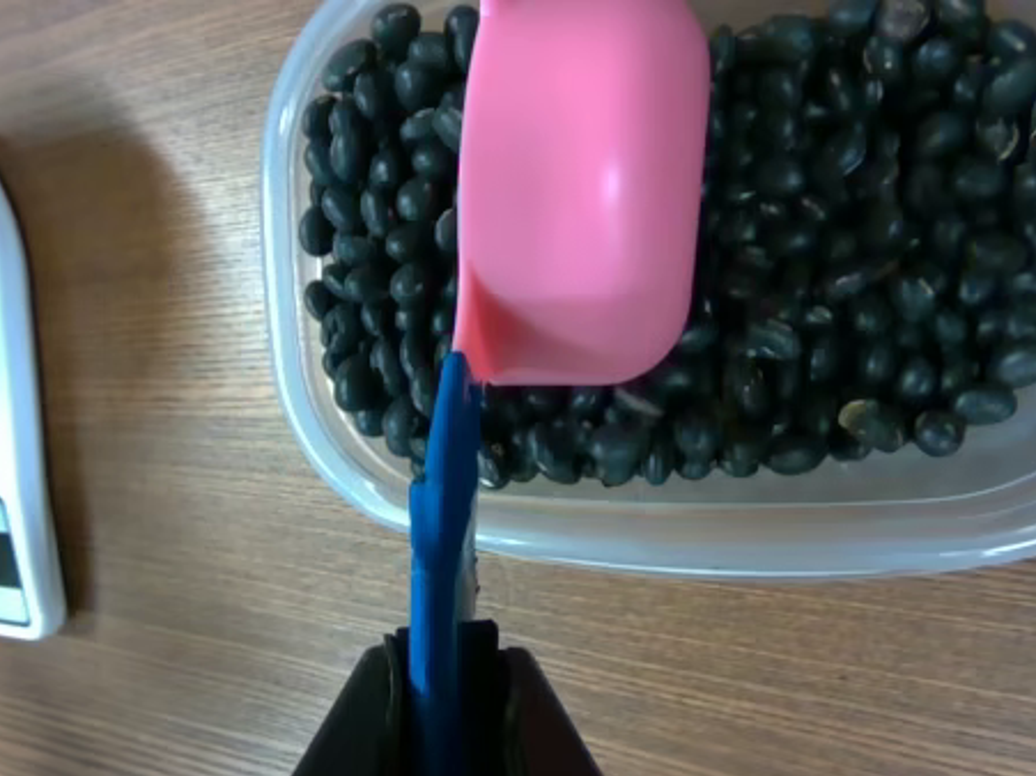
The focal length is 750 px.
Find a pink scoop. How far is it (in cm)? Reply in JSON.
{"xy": [591, 67], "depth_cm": 11.6}
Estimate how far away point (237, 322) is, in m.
0.258
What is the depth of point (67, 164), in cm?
28.8
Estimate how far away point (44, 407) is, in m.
0.306
